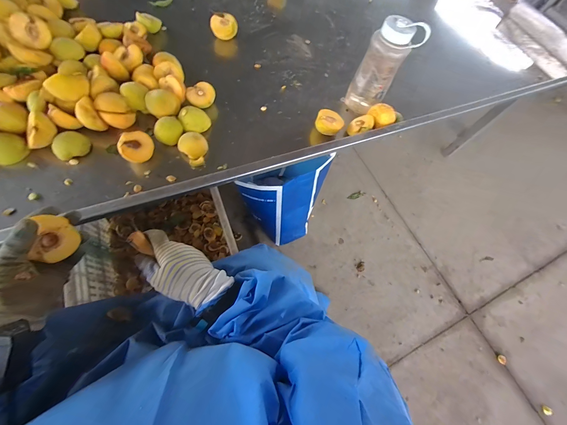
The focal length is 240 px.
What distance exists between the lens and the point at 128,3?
81.8cm

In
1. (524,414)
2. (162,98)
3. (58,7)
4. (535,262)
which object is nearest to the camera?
(162,98)

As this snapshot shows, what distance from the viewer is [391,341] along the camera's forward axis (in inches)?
30.25

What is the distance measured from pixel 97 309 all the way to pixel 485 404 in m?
1.071

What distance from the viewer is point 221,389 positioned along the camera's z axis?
0.242 m

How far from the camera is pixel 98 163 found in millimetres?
501

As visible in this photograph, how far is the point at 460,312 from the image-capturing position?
0.825 meters

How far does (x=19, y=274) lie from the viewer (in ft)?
0.941

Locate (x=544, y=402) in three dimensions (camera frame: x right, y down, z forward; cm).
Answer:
(80.0, 58.2, 73.5)

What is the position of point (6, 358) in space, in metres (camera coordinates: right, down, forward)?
(-0.299, 0.158, 0.259)

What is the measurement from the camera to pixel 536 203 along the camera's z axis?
995 millimetres

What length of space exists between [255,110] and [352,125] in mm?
242

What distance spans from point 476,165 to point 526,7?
57.1 cm

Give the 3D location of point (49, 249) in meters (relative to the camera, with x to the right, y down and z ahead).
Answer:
(-0.317, 0.050, 0.326)

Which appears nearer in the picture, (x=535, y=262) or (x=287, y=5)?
(x=287, y=5)

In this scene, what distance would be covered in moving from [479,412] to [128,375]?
0.955 meters

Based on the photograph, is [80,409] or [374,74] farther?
[374,74]

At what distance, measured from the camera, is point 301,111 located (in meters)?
0.612

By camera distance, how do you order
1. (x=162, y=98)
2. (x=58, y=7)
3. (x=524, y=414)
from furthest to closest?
1. (x=524, y=414)
2. (x=58, y=7)
3. (x=162, y=98)

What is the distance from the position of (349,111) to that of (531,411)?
1.044 metres

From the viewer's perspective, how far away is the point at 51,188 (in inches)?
18.23

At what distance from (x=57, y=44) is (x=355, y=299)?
40.98 inches

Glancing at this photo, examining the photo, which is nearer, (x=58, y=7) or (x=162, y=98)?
(x=162, y=98)
